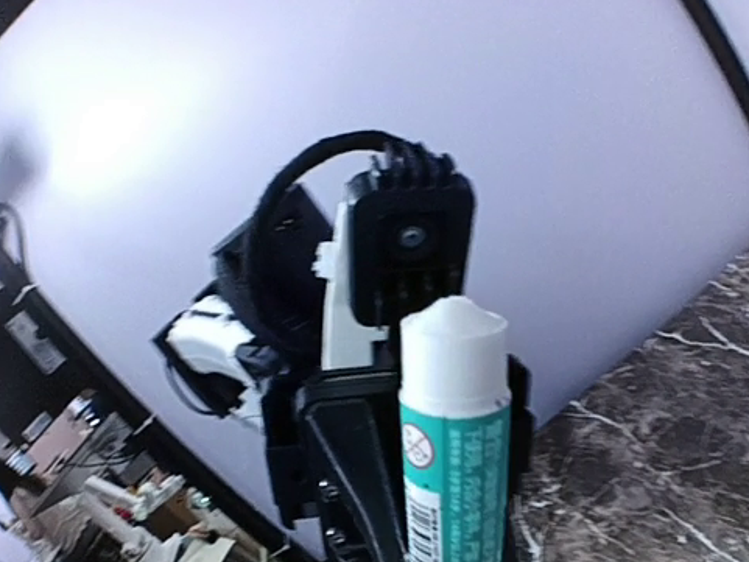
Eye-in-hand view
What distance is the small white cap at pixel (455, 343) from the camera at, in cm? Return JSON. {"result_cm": 10}
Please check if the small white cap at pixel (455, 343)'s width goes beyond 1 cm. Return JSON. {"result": true}
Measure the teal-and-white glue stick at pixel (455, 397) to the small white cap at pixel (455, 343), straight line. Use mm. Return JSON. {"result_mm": 10}
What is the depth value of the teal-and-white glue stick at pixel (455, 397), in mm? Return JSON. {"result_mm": 102}
